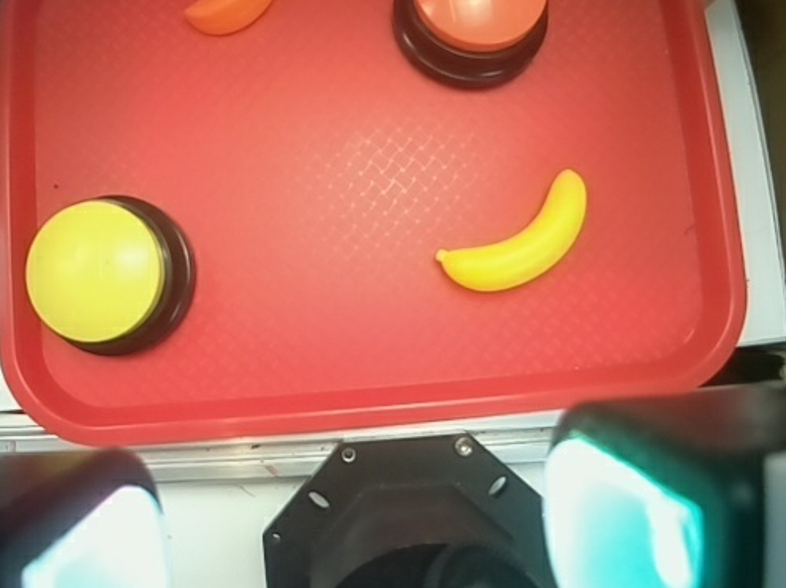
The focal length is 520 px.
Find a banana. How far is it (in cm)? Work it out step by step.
Position in the image: (522, 242)
Endpoints: (459, 283), (587, 200)
Size in the image = √((587 - 459)² + (283 - 200)²) = 153 px
Real size ≈ 8.6 cm
Distance from the camera = focal length × real size / size in the image = 520 × 8.6 / 153 = 29.2 cm
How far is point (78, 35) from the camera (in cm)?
30.2
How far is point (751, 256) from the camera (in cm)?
29.8
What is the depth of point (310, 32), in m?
0.30
